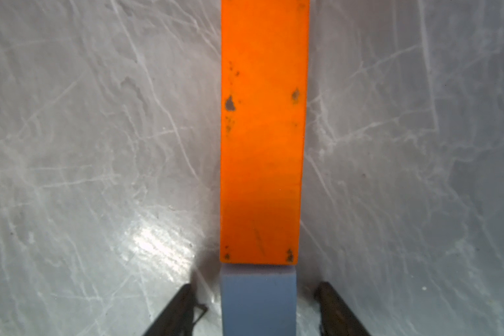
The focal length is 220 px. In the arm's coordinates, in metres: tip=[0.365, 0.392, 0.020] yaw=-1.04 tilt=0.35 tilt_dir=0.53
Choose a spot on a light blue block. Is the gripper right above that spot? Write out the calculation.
Light blue block: pixel (258, 289)
Going straight down, the gripper lands at: (258, 296)
Error right in the picture ≈ -0.001 m
Error up in the picture ≈ 0.011 m
Picture right, in the arm's axes = (cos(yaw), sin(yaw)) = (cos(-1.04), sin(-1.04)) = (0.506, -0.862)
Picture up, in the arm's axes = (-sin(yaw), cos(yaw)) = (0.862, 0.506)
Move = error right * picture right + error up * picture up = -0.001 * (0.506, -0.862) + 0.011 * (0.862, 0.506) = (0.009, 0.006) m
New position = tip + move = (0.365, 0.392) + (0.009, 0.006) = (0.374, 0.398) m
Distance to move = sqrt(0.009^2 + 0.006^2) = 0.011 m
Lined up (within 0.02 m)? 0.011 < 0.02, so yes
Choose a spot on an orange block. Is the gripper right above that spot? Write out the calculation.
Orange block: pixel (265, 11)
Going straight down, the gripper lands at: (258, 296)
Error right in the picture ≈ 0.001 m
Error up in the picture ≈ 0.100 m
Picture right, in the arm's axes = (cos(yaw), sin(yaw)) = (cos(-1.04), sin(-1.04)) = (0.506, -0.862)
Picture up, in the arm's axes = (-sin(yaw), cos(yaw)) = (0.862, 0.506)
Move = error right * picture right + error up * picture up = 0.001 * (0.506, -0.862) + 0.100 * (0.862, 0.506) = (0.087, 0.050) m
New position = tip + move = (0.365, 0.392) + (0.087, 0.050) = (0.452, 0.442) m
Distance to move = sqrt(0.087^2 + 0.050^2) = 0.100 m
Lined up (within 0.02 m)? 0.100 >= 0.02, so no
